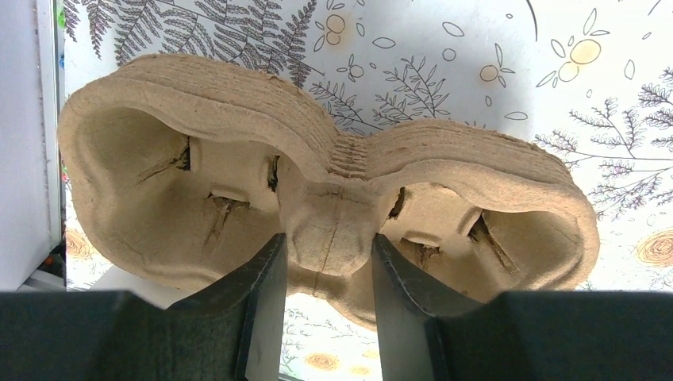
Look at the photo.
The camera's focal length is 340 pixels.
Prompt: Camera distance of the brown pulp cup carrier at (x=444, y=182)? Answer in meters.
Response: approx. 0.118 m

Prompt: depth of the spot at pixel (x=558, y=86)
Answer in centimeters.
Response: approx. 16.7 cm

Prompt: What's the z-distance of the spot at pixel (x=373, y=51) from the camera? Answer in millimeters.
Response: approx. 166 mm

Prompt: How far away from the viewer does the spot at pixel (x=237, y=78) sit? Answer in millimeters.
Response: approx. 123 mm

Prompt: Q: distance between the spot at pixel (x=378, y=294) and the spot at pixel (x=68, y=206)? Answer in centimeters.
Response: approx. 25.7 cm

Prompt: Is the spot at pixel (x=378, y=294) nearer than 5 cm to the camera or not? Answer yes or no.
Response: no

